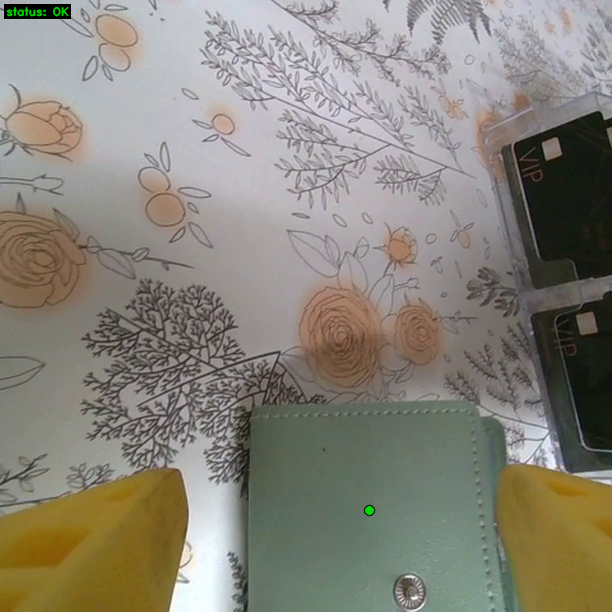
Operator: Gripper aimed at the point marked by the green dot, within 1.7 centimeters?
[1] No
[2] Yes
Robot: 1
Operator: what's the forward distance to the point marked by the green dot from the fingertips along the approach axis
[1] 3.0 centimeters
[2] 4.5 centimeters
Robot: 1
